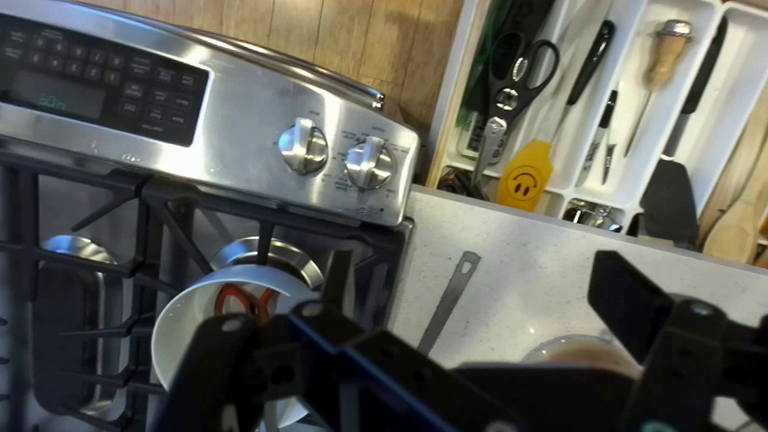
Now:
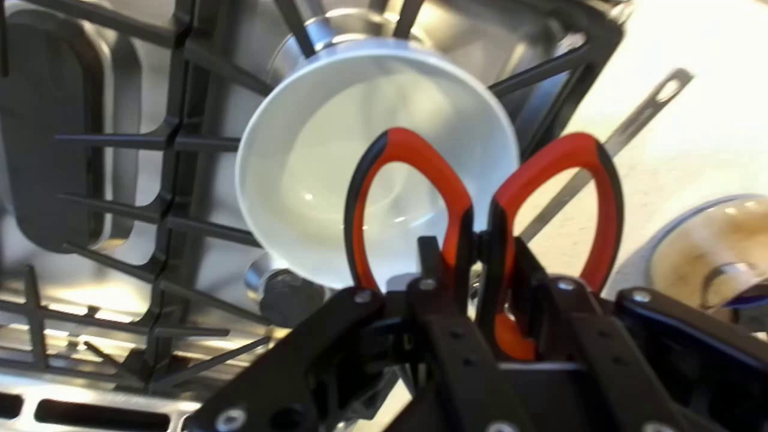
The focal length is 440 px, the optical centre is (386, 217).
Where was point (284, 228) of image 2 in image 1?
hidden
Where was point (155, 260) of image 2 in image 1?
[124, 417]
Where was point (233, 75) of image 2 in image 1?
[161, 287]
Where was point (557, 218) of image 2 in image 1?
hidden
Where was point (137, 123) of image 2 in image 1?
[119, 317]
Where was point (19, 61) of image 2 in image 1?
[47, 288]
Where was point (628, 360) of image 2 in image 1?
on the gripper
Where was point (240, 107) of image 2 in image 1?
hidden
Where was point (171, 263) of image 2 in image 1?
[136, 418]
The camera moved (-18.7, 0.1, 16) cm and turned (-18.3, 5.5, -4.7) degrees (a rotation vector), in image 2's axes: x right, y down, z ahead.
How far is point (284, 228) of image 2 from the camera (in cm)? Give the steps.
Same point in image 1: hidden, so can't triangulate
Depth by eye: about 31.7 cm
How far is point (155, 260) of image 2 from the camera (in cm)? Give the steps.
Same point in image 1: (124, 417)
Lens distortion: small
Without the rotation = (124, 417) rotated by (18.3, -5.5, 4.7) degrees = (78, 249)
Parallax in x = 78 - 155 = -77 px
Pixels from centre = 78 - 386 = -308 px
Depth = (focal length * move right - pixels from centre * move ahead) / parallax = (440 * (-18.7) - (-308) * 16) / (-77) = (-8228 - (-4928)) / (-77) = -3300 / (-77) = 42.9 cm
